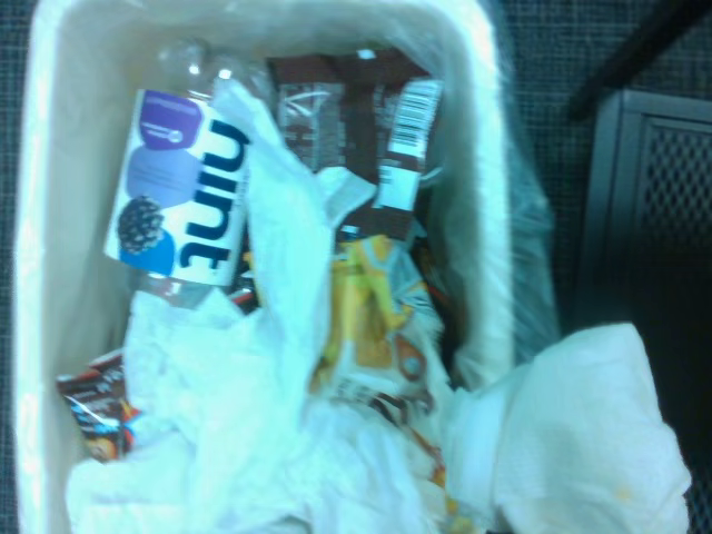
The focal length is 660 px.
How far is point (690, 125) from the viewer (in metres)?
0.545

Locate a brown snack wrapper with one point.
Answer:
(367, 110)

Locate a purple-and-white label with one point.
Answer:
(183, 189)

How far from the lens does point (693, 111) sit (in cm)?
54.6

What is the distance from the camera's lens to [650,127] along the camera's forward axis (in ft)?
1.782

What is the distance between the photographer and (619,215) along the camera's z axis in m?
0.538

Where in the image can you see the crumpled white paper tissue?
(577, 445)

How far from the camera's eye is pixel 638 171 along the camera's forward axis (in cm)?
54.1

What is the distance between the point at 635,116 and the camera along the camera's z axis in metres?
0.543

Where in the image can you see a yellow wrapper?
(374, 302)

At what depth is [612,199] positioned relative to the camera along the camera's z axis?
1.769 ft
